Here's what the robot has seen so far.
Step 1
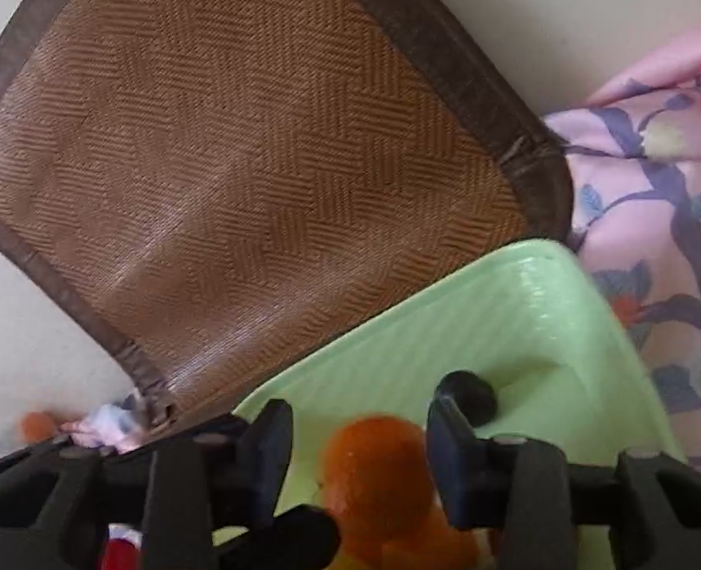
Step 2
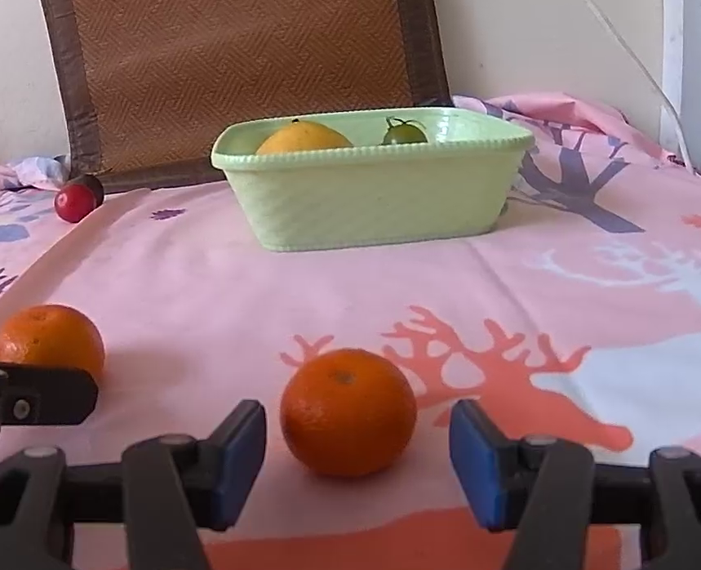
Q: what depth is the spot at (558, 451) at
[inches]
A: 3.5 inches
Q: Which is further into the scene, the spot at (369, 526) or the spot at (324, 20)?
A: The spot at (324, 20)
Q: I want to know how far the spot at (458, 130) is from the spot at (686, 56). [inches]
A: 12.1 inches
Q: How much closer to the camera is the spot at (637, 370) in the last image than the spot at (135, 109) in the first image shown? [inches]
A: 7.0 inches
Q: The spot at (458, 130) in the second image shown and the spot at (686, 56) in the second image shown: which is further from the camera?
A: The spot at (686, 56) in the second image shown
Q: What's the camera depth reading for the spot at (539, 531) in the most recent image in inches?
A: 2.7 inches
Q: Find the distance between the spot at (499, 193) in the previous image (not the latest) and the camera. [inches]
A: 13.7 inches
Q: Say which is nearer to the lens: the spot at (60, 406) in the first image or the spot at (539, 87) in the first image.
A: The spot at (539, 87) in the first image
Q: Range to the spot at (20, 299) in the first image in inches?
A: 19.5 inches
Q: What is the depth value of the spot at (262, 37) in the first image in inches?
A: 13.0 inches
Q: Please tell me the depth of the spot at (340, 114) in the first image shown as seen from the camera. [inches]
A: 13.5 inches
